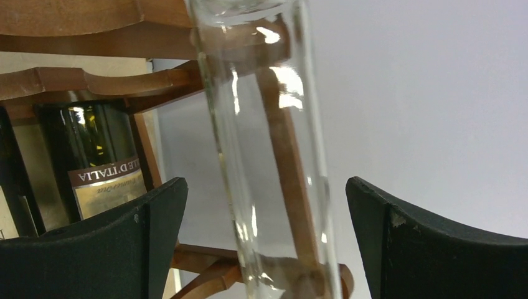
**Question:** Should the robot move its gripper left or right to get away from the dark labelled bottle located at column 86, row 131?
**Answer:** right

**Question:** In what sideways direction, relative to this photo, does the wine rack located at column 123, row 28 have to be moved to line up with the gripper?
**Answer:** right

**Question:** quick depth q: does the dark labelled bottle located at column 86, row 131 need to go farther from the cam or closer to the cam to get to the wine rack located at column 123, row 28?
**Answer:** closer

